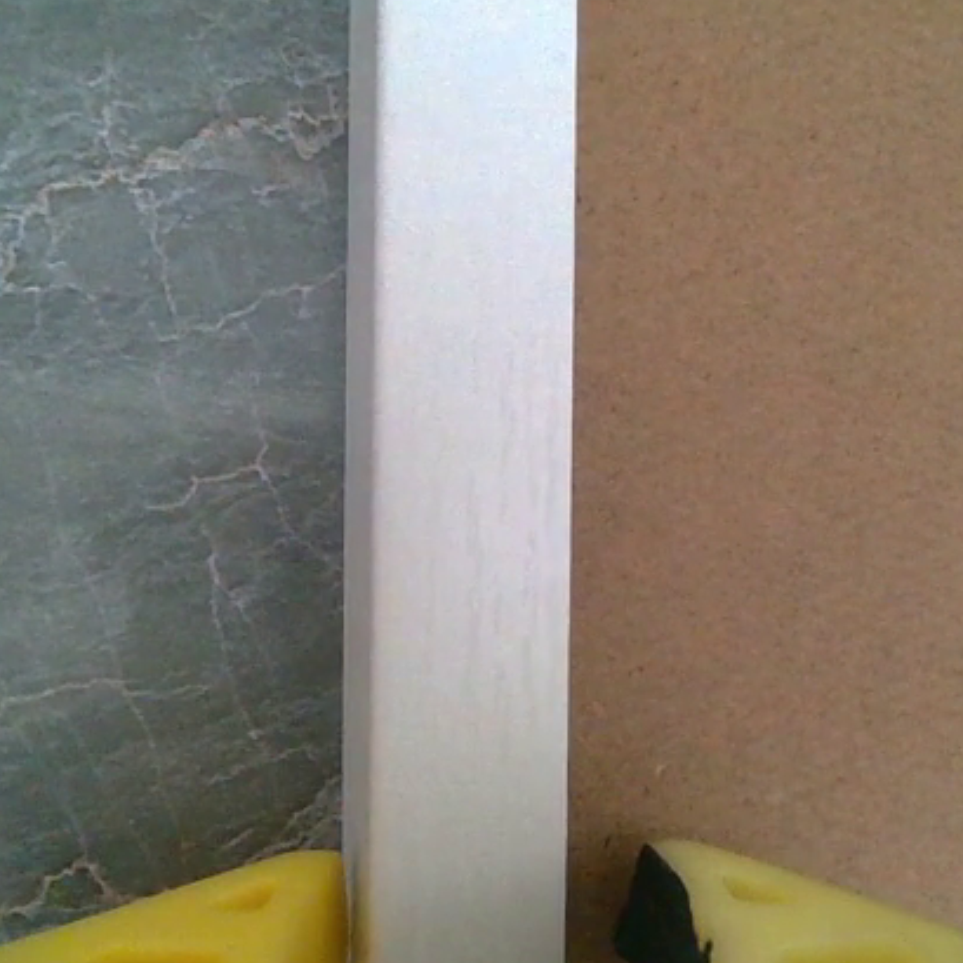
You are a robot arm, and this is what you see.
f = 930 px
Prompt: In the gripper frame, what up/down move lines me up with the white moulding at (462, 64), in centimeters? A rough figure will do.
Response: 8 up

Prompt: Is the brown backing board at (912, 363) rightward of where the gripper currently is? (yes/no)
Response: yes

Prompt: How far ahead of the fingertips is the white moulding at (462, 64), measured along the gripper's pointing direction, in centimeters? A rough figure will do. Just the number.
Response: 2

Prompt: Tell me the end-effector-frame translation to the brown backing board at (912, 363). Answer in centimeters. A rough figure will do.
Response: 5 right / 4 up / 4 forward

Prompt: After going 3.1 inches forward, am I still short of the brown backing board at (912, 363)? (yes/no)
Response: no

